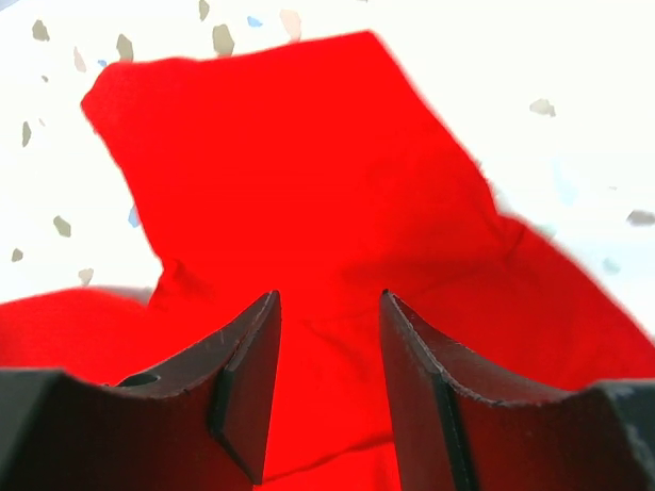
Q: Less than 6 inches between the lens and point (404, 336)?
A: Yes
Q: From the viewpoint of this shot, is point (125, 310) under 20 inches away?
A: Yes
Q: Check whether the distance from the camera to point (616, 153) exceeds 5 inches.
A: Yes
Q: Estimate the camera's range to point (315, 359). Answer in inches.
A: 8.6
